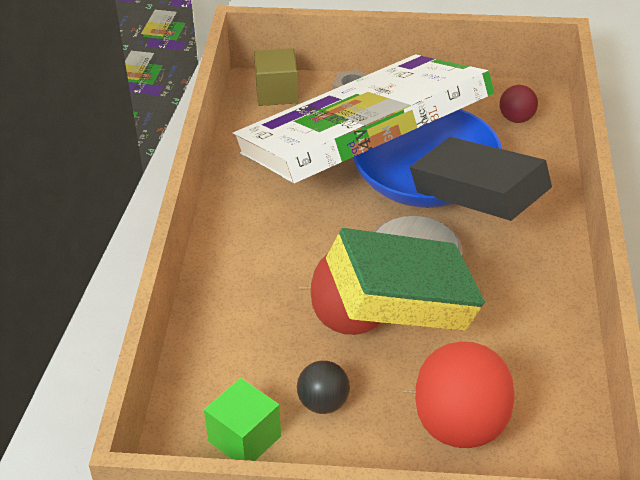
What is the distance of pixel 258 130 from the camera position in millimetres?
1108

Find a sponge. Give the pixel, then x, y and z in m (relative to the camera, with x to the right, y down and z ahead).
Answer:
(403, 280), at (0.065, 0.031, 0.864)

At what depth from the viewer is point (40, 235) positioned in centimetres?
169.7

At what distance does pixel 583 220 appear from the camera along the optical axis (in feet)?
3.491

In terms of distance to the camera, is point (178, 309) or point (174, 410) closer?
point (174, 410)

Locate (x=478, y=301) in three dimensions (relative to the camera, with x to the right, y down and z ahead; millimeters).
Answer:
(126, 49, 883)

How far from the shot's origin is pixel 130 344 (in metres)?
0.864

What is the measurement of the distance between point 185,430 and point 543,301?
0.336 meters

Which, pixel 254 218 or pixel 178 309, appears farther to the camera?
pixel 254 218

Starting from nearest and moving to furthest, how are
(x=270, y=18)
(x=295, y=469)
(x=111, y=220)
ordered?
(x=295, y=469) < (x=270, y=18) < (x=111, y=220)

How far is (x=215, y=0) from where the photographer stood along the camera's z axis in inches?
99.24

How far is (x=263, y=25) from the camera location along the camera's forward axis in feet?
3.979

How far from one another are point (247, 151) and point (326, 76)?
0.574 ft

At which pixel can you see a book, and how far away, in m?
(361, 115), 1.049 m

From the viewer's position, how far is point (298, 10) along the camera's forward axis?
1206 millimetres

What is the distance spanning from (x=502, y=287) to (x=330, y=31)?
37.4 cm

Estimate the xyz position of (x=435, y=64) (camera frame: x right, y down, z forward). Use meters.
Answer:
(0.117, -0.178, 1.130)

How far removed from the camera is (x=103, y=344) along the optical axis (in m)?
0.963

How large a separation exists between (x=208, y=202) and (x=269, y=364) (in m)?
0.217
